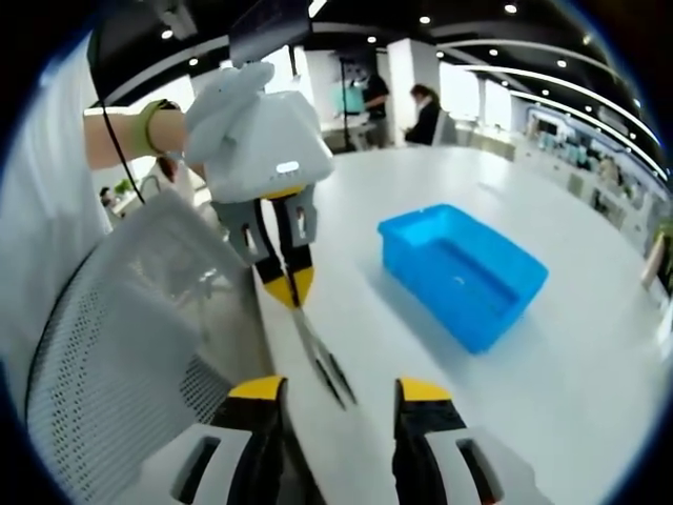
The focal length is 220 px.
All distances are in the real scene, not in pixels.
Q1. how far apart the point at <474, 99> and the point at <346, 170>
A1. About 533.9 centimeters.

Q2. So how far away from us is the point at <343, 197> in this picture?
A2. About 44.3 centimeters.

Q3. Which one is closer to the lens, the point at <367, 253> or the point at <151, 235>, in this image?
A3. The point at <151, 235>.

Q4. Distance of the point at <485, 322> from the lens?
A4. About 14.0 centimeters.

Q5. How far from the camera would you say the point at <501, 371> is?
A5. About 14.6 centimeters.

